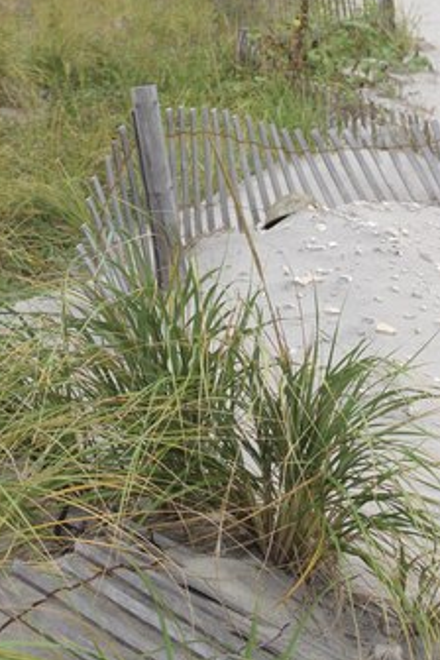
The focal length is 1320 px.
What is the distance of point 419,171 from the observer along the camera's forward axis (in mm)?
6080

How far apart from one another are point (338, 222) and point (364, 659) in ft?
8.79

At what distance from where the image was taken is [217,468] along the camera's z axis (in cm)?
314

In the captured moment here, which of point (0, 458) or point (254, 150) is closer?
point (0, 458)

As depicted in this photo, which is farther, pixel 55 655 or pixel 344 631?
pixel 344 631

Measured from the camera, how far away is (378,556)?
3.03 meters

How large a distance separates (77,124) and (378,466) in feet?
12.4

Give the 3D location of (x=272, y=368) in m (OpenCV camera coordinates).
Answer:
(0.14, 0.10, 3.52)

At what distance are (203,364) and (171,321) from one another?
0.79 feet

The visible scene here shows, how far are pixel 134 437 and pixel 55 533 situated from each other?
0.29 meters

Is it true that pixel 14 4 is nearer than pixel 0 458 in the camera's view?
No

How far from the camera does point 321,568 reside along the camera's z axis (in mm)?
3113

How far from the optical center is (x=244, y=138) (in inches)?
222

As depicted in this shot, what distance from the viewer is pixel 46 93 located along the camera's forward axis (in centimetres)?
714

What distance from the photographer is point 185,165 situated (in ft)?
17.3

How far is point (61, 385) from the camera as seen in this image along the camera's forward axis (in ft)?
10.7

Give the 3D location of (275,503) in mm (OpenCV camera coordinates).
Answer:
(122, 379, 2918)

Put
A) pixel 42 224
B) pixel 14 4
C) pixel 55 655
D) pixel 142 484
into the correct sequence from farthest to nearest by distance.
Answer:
1. pixel 14 4
2. pixel 42 224
3. pixel 142 484
4. pixel 55 655

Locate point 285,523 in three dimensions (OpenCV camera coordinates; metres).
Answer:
(0.15, 0.44, 3.06)

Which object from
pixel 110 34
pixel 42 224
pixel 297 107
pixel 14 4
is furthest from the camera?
pixel 14 4

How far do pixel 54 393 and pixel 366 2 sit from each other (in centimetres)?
653

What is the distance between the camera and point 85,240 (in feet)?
16.1

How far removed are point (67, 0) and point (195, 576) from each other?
6.52 m
